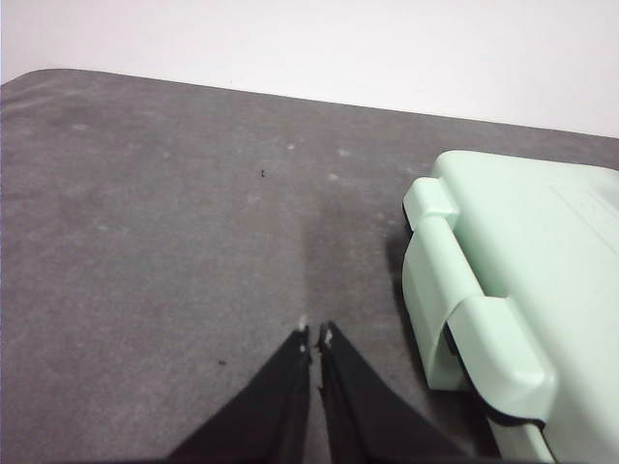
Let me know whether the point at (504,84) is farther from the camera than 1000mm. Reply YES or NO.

NO

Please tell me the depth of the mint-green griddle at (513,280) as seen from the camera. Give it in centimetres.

21.4cm or so.

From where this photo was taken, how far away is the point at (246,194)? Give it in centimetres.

Roughly 41.6cm from the viewpoint.

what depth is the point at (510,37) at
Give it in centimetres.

I'd say 64.6cm.

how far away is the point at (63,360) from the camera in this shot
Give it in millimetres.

The point at (63,360) sits about 240mm away.

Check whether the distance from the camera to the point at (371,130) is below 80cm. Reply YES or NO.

YES

